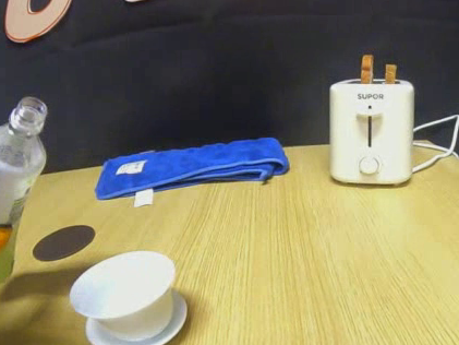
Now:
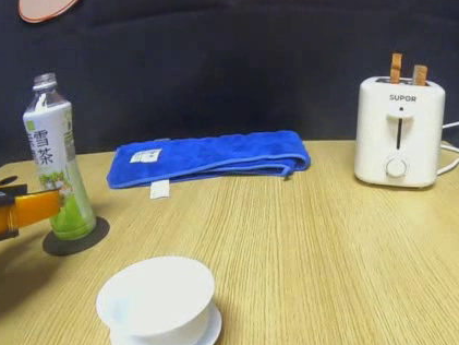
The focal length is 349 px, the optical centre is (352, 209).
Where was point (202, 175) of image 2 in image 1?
[183, 183]
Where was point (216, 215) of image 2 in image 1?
[194, 219]
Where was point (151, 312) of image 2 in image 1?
[114, 301]
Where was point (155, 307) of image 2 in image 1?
[124, 299]
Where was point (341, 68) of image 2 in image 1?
[316, 73]
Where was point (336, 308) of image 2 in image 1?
[299, 298]
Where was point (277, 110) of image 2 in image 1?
[259, 119]
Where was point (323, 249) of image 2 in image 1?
[293, 246]
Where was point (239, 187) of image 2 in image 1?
[218, 192]
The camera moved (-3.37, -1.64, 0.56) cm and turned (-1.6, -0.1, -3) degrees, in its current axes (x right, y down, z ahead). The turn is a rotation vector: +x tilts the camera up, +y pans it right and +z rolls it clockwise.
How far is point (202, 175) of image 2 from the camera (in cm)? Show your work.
In image 1: (183, 183)
Lens distortion: too large to triangulate
Estimated depth ~ 54.1 cm
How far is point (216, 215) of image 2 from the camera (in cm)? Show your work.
In image 1: (194, 219)
Lens distortion: too large to triangulate
Estimated depth ~ 41.9 cm
